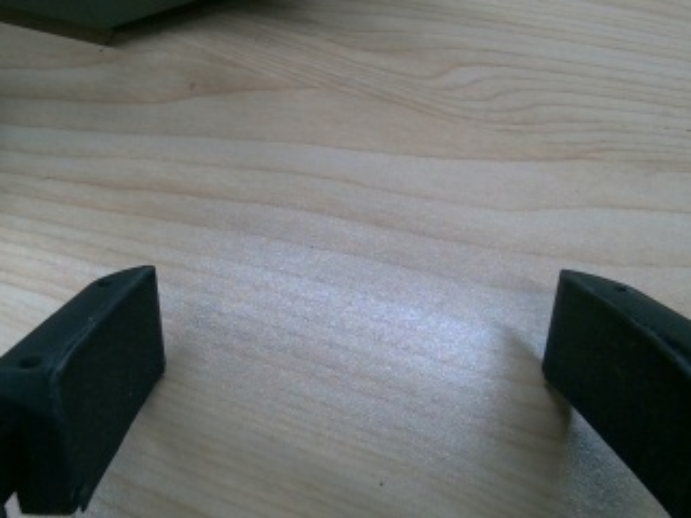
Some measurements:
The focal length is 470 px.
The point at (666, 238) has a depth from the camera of 16.4 cm.
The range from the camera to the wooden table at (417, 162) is 17.6 cm.
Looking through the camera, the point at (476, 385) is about 13.8 cm away.
